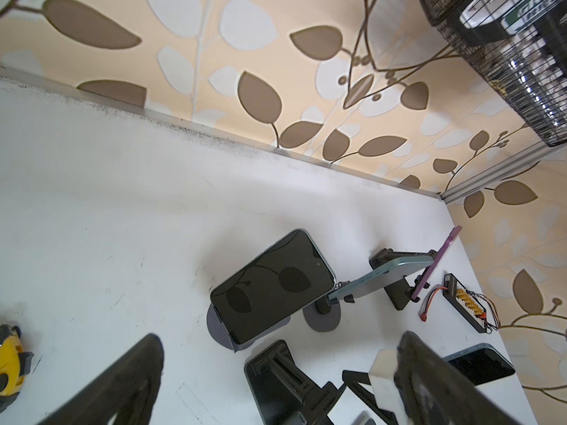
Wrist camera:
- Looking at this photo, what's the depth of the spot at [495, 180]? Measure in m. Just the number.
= 0.752
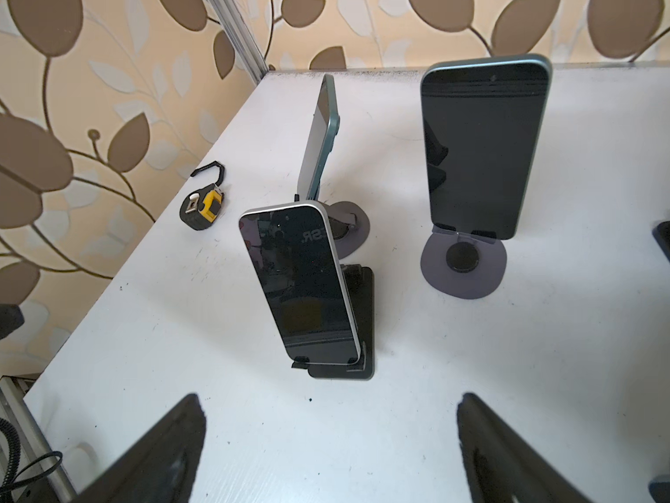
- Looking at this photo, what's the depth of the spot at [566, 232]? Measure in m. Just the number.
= 0.302
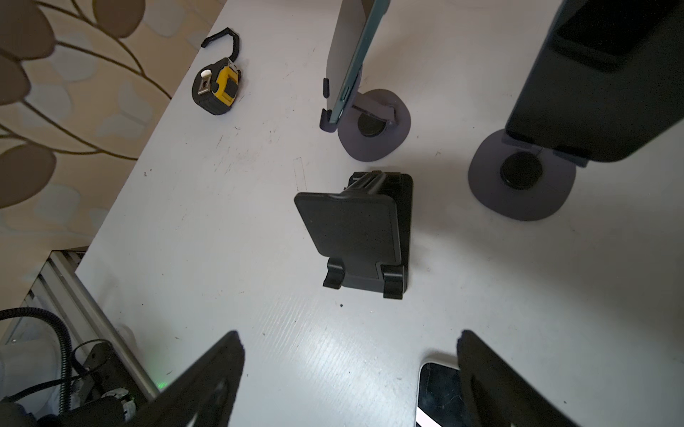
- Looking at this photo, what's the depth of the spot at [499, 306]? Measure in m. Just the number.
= 0.209
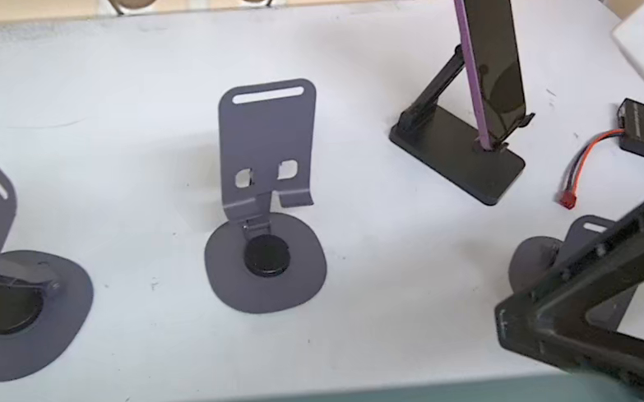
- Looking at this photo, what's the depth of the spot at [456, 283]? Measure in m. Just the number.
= 0.401
